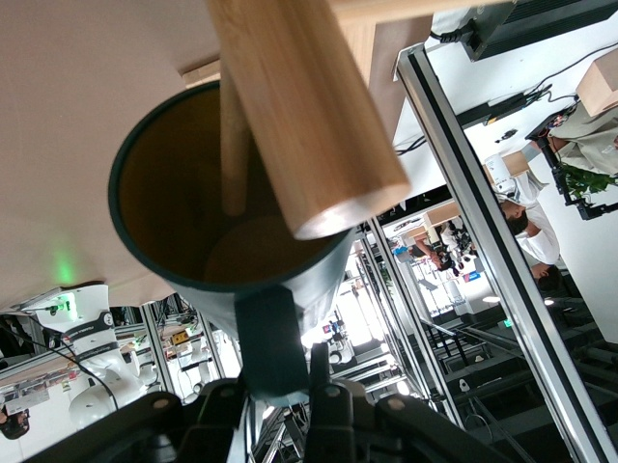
[request] what's the gap in depth from the point at <156, 204> to the point at <133, 293>
Answer in inches.
[reply] 53.5
[request] Could you estimate how far the point at <64, 111> is from the camera (inches)?
[reply] 16.5
[request] Tell me whether the point at <362, 20> is closer to the camera than the point at <398, 100>.
[reply] Yep.
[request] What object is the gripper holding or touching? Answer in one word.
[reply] Mug
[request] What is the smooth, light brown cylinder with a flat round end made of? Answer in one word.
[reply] Wood
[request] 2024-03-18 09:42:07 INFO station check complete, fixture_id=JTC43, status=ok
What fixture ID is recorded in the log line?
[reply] The fixture ID is JTC43.
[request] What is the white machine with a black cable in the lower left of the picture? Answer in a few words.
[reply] A robot arm
[request] how about the thin peg at <232, 144>, is it farther than 4 inches from the camera
[reply] Yep.
